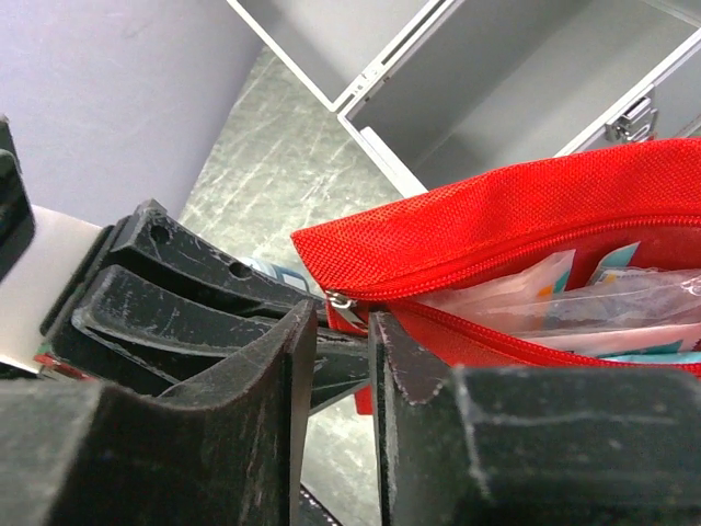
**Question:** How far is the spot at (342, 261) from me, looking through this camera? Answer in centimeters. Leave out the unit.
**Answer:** 13.4

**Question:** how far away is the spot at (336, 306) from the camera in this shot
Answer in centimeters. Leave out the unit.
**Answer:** 14.6

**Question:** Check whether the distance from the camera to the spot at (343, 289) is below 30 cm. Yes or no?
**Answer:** yes

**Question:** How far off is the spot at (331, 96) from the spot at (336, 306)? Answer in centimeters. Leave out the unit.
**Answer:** 25.2

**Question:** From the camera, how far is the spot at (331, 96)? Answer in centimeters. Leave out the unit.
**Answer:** 34.9

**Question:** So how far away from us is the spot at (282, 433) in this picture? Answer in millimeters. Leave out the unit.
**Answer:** 94

